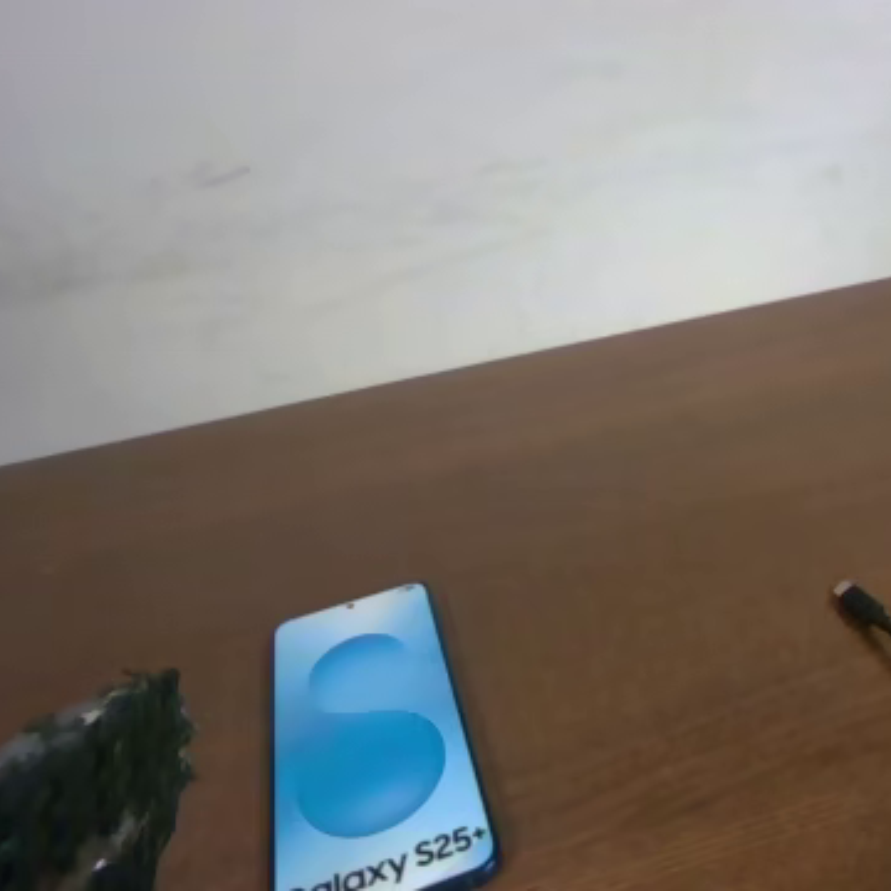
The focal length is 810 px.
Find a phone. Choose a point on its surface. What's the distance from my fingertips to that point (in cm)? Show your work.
Where the fingertips would meet: pixel (560, 731), depth ≈ 9.5 cm
Phone: pixel (382, 815), depth ≈ 28.4 cm
Ahead = object depth - fingertip depth = 28.4 - 9.5 = 18.9 cm
Right of the fingertips ≈ -6.5 cm
Down from the fingertips ≈ 9.7 cm
Total distance = √(ahead² + right² + down²) = √(18.9² + (-6.5)² + 9.7²) = 22.2 cm
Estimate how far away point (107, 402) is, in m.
0.587
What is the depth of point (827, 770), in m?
0.284
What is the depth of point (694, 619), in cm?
36.0
